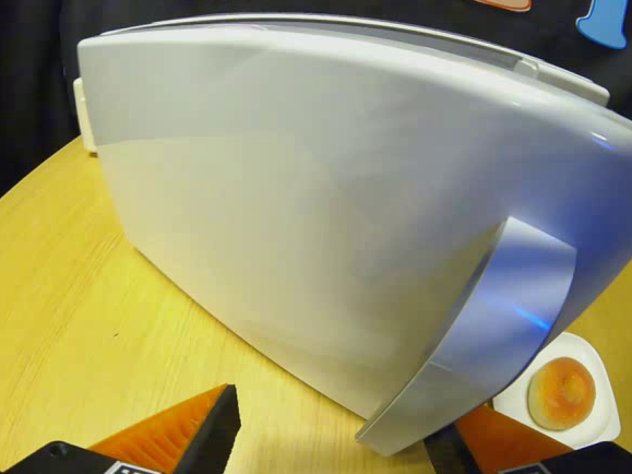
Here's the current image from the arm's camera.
What's the distance to point (177, 51) from the camera position?
A) 20.3 cm
B) 12.0 cm
Answer: B) 12.0 cm
Which one is more distant from the lens: point (133, 459) or point (235, 167)?
A) point (133, 459)
B) point (235, 167)
Answer: B) point (235, 167)
Tell me which of point (242, 246) and point (533, 404) sits nearer to the lens.
A) point (242, 246)
B) point (533, 404)
Answer: A) point (242, 246)
How far are point (533, 404) and point (133, 459) from each other?
A) 26.7 cm
B) 14.2 cm
C) 50.1 cm
D) 94.0 cm
Answer: A) 26.7 cm
please estimate depth for point (128, 139)
A) 10.4 cm
B) 36.1 cm
C) 19.4 cm
Answer: C) 19.4 cm
Camera distance of point (398, 347)?
A) 64.6 cm
B) 29.5 cm
C) 13.5 cm
D) 141.5 cm
Answer: C) 13.5 cm
